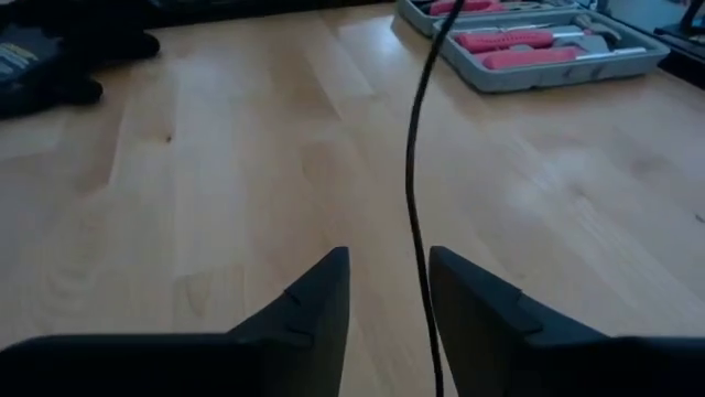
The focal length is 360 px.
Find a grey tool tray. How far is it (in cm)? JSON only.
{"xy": [549, 75], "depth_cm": 32.2}
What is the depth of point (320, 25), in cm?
44.1
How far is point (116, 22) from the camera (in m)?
0.369
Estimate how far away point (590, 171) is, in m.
0.256
